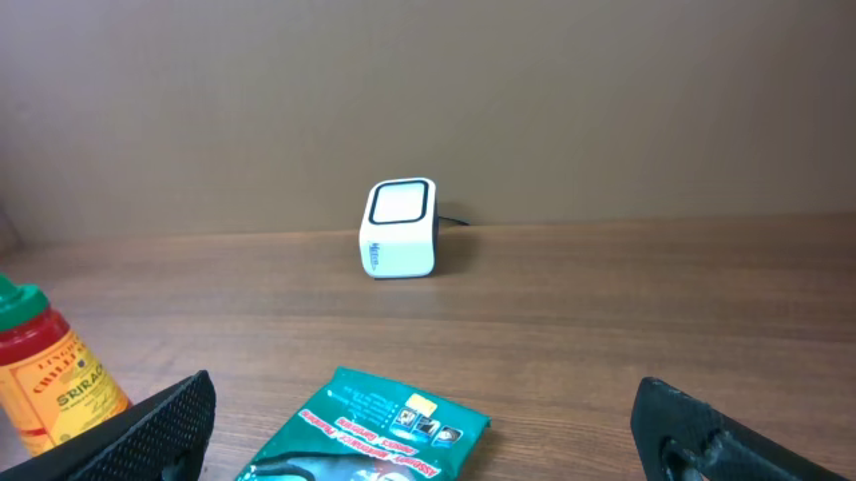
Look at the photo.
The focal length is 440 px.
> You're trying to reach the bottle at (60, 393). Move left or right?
left
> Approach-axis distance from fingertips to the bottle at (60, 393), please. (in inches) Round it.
5
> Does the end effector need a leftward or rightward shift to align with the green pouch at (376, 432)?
left
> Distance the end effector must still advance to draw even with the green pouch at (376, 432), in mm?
146
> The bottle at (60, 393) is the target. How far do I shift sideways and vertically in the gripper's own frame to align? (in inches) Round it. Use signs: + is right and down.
-9, 5
